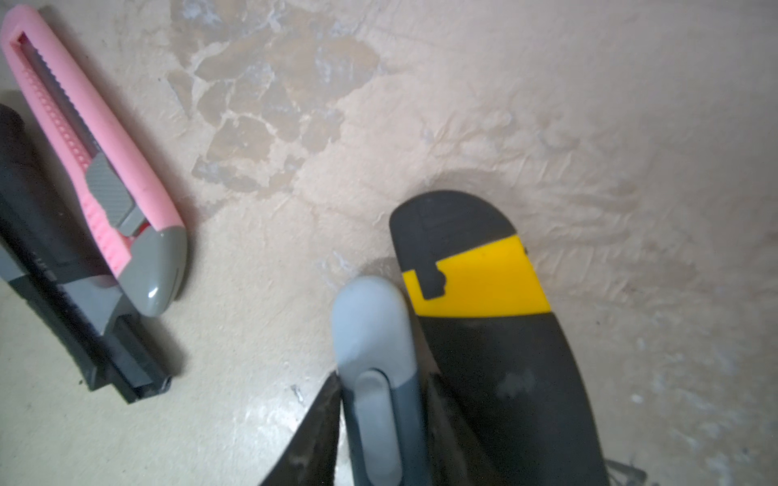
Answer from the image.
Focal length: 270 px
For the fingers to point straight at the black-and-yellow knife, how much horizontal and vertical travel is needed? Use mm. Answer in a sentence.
Correction is 32 mm to the right and 29 mm up.
